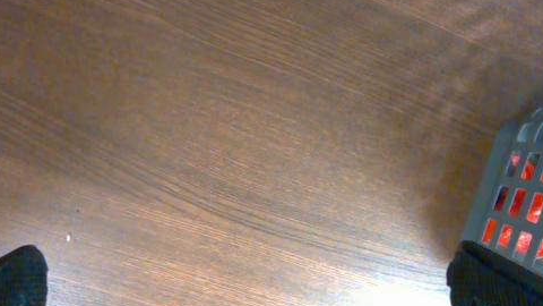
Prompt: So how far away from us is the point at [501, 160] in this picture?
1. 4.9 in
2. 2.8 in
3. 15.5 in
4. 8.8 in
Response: 3

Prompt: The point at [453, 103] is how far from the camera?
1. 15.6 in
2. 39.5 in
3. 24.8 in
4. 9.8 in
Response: 1

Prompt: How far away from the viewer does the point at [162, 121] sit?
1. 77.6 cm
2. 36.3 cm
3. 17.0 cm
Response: 2

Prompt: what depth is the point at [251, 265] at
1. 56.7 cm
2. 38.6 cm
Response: 2

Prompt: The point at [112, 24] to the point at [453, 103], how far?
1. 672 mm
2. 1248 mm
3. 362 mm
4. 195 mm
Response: 3

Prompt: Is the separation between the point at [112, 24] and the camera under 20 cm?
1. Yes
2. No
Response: 2

